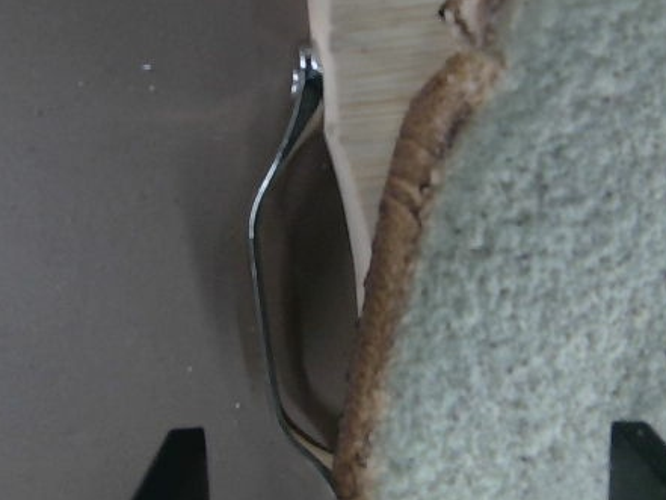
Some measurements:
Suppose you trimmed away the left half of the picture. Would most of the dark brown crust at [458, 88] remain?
yes

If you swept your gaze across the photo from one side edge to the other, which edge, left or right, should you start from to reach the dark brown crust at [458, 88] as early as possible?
right

